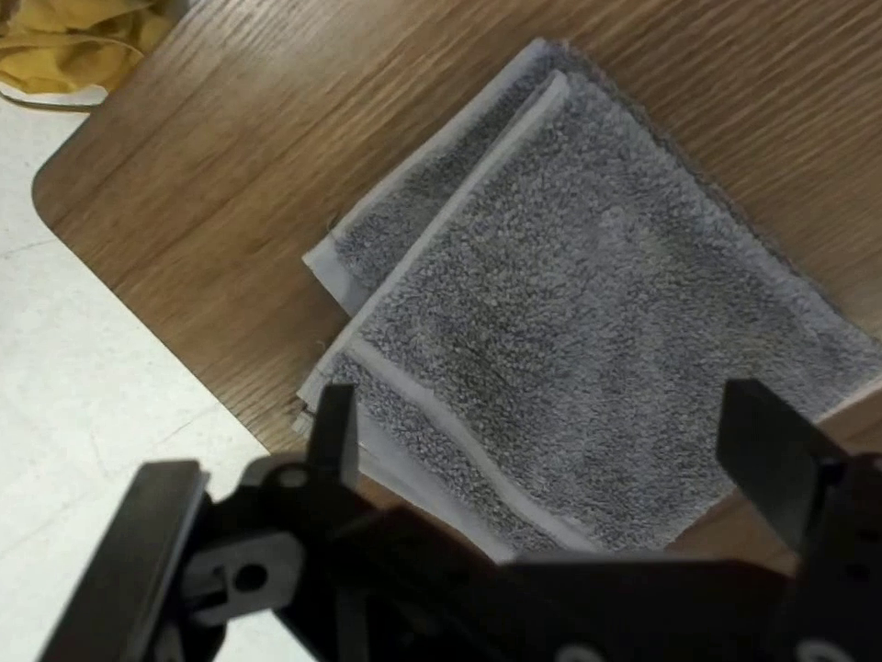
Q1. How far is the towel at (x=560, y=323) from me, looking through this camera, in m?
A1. Estimated at 0.249 meters.

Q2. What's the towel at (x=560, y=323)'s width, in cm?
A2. Roughly 14.9 centimeters.

